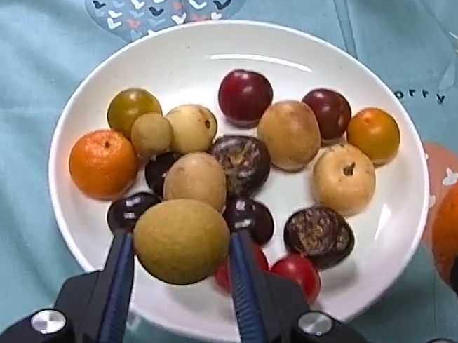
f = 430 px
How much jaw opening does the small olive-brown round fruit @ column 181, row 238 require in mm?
27 millimetres
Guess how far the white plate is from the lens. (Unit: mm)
346 millimetres
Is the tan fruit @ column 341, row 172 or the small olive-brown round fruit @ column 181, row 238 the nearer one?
The small olive-brown round fruit
